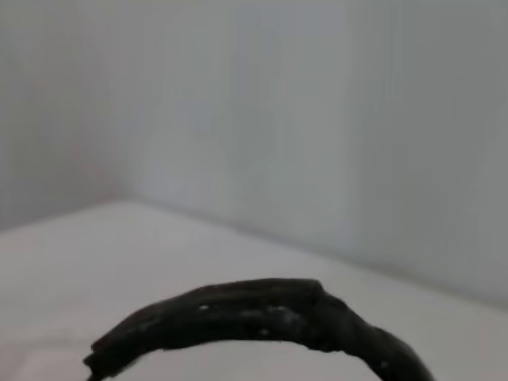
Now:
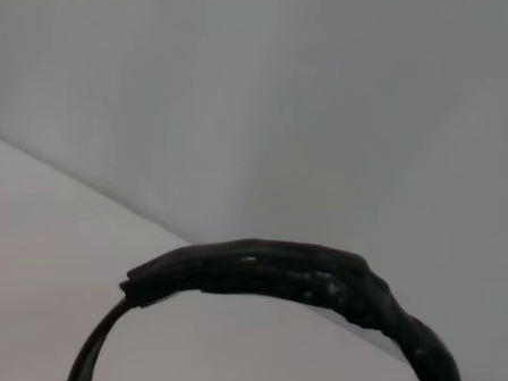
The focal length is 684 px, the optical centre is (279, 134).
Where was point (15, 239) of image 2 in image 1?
[173, 273]
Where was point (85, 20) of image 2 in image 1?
[183, 69]
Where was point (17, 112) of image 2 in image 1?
[151, 164]
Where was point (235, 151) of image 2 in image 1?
[340, 148]
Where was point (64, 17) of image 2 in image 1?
[165, 71]
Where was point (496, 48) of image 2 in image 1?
out of view
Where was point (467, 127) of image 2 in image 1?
out of view
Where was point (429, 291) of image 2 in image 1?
out of view
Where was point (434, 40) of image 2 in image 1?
out of view
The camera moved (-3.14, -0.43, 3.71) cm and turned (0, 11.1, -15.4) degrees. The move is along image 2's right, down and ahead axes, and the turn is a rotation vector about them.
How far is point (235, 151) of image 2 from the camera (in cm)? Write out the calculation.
Same point in image 1: (340, 148)
Lens distortion: small
Without the rotation = (340, 148) rotated by (0, -11.1, 15.4) degrees = (203, 146)
Parallax in x = 203 - 235 = -32 px
Pixels from centre = 203 - 279 = -76 px
Depth = (focal length × move right - pixels from centre × move ahead) / parallax = (684 × (-3.14) - (-76) × 3.71) / (-32) = (-2147.76 - (-281.96)) / (-32) = -1865.8 / (-32) = 58.3 cm
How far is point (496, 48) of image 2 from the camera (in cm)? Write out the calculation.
Same point in image 1: out of view, so can't triangulate
Depth ≈ 45.3 cm
